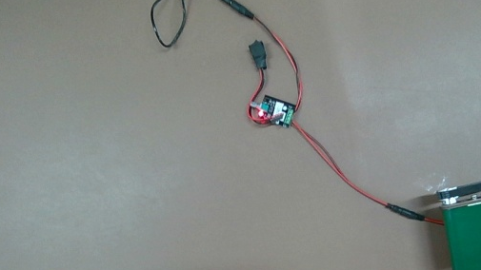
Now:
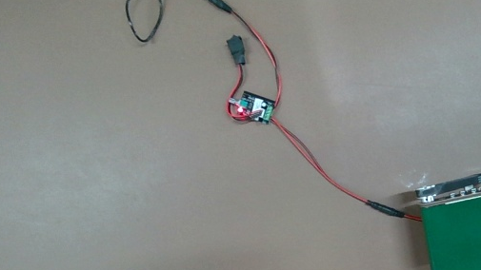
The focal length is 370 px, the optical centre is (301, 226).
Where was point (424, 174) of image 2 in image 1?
[444, 177]
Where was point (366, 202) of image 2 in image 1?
[386, 205]
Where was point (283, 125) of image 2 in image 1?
[303, 129]
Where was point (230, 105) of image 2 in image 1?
[251, 108]
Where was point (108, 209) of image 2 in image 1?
[127, 212]
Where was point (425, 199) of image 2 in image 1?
[447, 201]
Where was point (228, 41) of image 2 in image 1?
[250, 46]
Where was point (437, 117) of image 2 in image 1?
[457, 120]
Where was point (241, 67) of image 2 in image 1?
[262, 71]
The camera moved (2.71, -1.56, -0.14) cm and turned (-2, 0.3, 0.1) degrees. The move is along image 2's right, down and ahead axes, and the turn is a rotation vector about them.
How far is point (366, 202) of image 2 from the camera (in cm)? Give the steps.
Same point in image 1: (386, 205)
Lens distortion: small
With the camera's turn undone = (386, 205) rotated by (2, -0.3, -0.1) degrees = (384, 192)
Parallax in x = 384 - 366 = 18 px
Pixels from centre = 384 - 301 = 83 px
Depth = (focal length * move right - pixels from centre * move ahead) / parallax = (370 * 2.71 - 83 * (-0.14)) / 18 = (1002.7 - (-11.62)) / 18 = 1014.32 / 18 = 56.4 cm
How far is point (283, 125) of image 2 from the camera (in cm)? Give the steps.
Same point in image 1: (303, 129)
Lens distortion: small
With the camera's turn undone = (303, 129) rotated by (2, -0.3, -0.1) degrees = (301, 115)
Parallax in x = 301 - 283 = 18 px
Pixels from centre = 301 - 301 = 0 px
Depth = (focal length * move right - pixels from centre * move ahead) / parallax = (370 * 2.71 - 0 * (-0.14)) / 18 = (1002.7 - 0) / 18 = 1002.7 / 18 = 55.7 cm
